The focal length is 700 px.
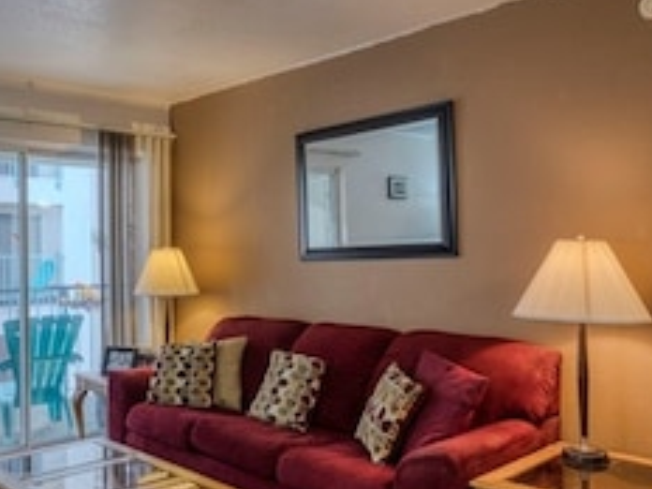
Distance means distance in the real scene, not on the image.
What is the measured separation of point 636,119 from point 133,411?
2698 mm

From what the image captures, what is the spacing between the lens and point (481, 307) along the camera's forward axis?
3.29m

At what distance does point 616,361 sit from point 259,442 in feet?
4.76

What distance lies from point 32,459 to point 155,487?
0.68 metres

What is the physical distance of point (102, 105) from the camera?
15.1 feet

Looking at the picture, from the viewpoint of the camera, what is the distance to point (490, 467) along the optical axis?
8.20 ft

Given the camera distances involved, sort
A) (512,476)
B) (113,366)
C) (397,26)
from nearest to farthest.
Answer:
(512,476), (397,26), (113,366)

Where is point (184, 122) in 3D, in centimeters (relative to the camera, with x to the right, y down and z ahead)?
(-103, -85, 483)

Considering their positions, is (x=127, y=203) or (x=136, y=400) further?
(x=127, y=203)

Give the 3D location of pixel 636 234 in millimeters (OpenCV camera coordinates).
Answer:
(1143, -35, 2823)

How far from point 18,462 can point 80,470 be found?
30 centimetres

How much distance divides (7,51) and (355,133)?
1899 mm

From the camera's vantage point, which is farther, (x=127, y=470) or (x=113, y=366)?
(x=113, y=366)

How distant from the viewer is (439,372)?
286 centimetres

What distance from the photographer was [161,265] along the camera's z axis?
437 centimetres

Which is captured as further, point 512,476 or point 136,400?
point 136,400

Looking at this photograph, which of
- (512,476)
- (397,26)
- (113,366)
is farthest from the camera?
(113,366)

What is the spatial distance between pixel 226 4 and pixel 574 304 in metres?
1.86

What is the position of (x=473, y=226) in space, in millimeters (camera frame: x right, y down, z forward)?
(640, -80, 3312)

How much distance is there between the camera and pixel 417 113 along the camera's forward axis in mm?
3502

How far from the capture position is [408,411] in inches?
109

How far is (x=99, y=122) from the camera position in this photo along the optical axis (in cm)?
455

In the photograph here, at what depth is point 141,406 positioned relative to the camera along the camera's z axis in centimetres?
362
